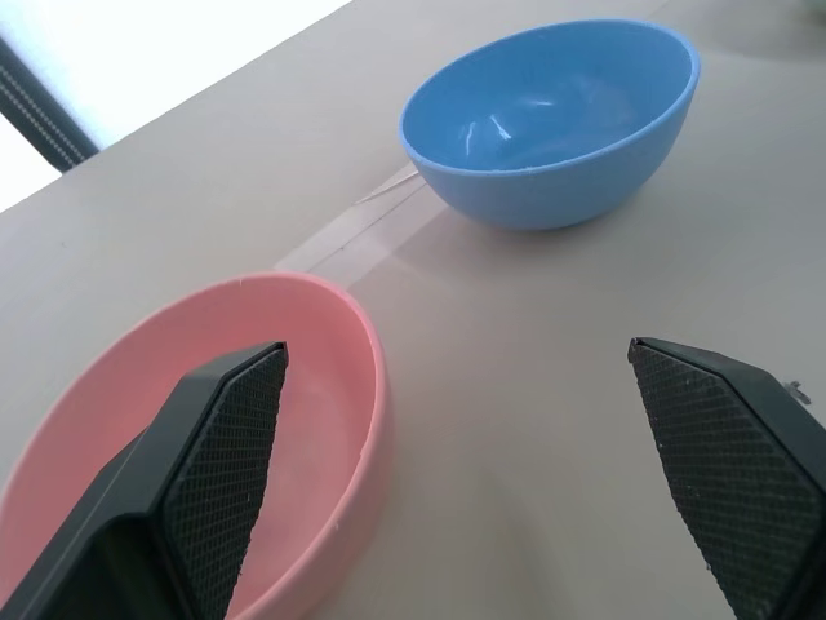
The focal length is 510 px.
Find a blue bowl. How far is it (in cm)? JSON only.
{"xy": [555, 116], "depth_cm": 30.0}
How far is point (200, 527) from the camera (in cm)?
6.3
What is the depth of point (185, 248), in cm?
38.0
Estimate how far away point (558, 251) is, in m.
0.250
